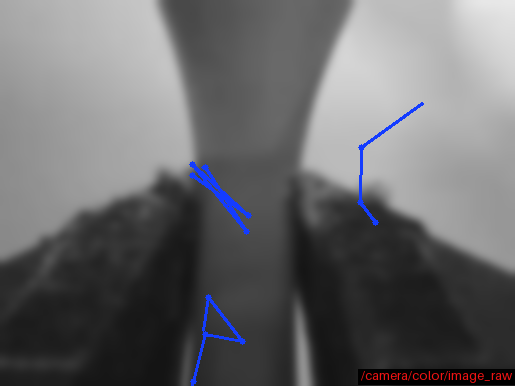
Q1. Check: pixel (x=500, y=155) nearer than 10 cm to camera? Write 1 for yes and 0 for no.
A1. 0

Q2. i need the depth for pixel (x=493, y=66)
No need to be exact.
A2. Depth: 22 cm.

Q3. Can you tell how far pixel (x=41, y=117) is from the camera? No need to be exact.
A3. It's about 23 cm away.

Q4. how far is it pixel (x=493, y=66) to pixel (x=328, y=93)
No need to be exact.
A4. 3 cm

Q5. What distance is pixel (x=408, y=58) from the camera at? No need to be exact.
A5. 23 cm, roughly.

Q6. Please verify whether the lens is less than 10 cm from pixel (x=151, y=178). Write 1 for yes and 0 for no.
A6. 0

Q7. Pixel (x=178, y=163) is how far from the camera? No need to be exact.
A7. 23 cm from the camera.

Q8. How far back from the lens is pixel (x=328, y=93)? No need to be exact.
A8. About 23 cm.

